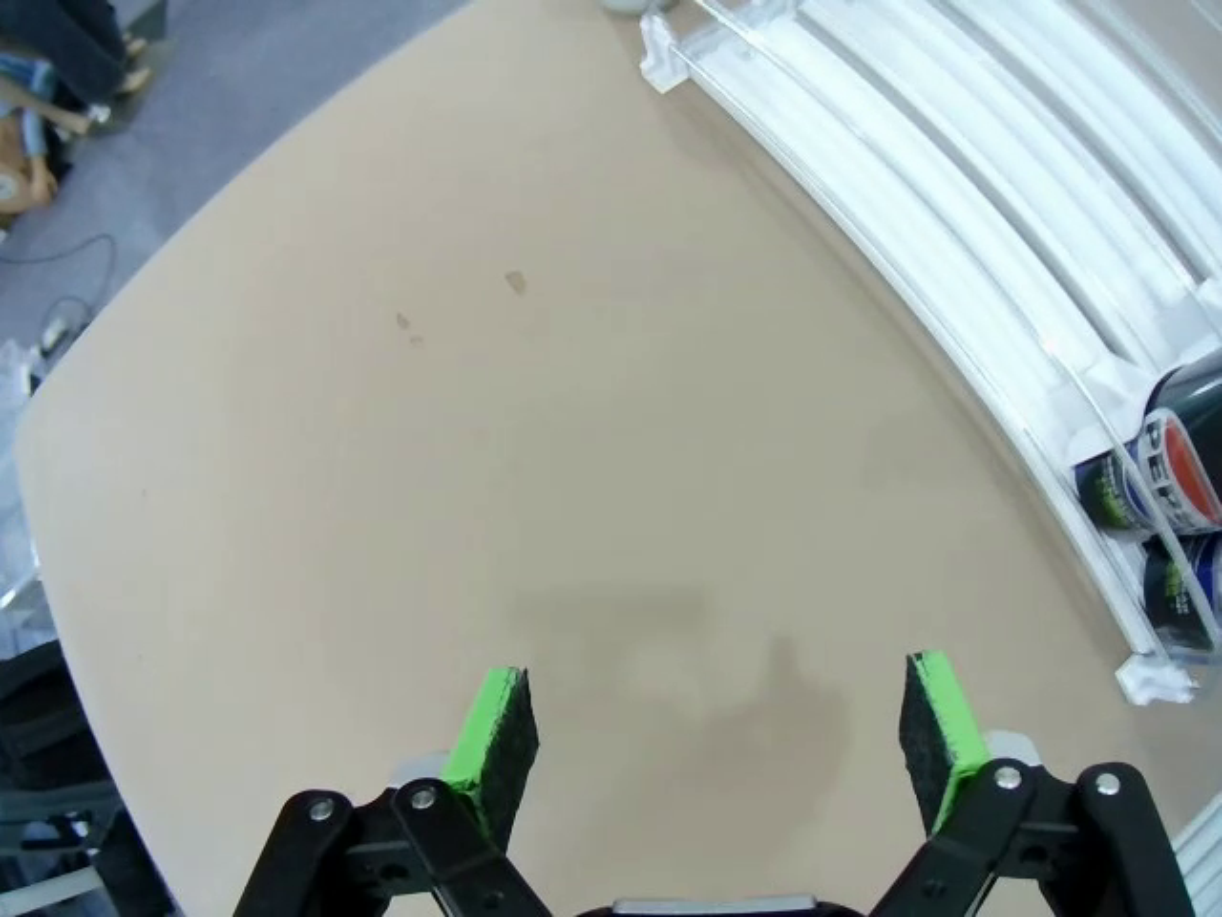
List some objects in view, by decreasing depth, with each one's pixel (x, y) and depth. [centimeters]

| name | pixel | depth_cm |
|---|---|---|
| dark cylindrical can | [1169, 608] | 20.3 |
| dark cylindrical can | [1177, 451] | 15.9 |

